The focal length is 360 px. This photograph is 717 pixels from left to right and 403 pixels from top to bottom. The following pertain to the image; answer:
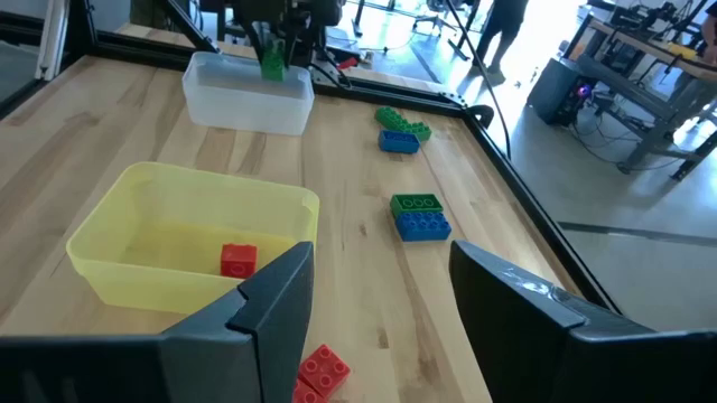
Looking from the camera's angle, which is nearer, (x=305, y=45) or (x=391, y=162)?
(x=391, y=162)

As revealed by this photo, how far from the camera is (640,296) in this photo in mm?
1769

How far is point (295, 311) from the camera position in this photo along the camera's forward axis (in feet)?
0.265

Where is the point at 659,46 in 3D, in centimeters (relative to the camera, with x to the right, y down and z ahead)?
(229.6, -116.3, 275.6)

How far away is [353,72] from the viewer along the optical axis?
0.809 meters

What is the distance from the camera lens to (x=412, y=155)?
0.624 meters

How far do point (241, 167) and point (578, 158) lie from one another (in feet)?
10.074

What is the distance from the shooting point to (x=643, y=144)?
2.805m

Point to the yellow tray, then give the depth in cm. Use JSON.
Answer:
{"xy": [133, 213], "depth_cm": 35.8}

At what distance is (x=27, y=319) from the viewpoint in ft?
0.923

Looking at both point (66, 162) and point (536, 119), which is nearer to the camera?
point (66, 162)

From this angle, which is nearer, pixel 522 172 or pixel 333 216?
pixel 333 216

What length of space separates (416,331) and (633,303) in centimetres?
187.9

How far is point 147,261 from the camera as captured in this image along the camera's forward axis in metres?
0.345

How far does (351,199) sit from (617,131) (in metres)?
3.671

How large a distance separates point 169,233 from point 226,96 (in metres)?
0.223

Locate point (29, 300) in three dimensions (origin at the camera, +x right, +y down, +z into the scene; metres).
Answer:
(-0.263, 0.081, 0.293)

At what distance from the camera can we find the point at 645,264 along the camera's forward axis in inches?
77.92
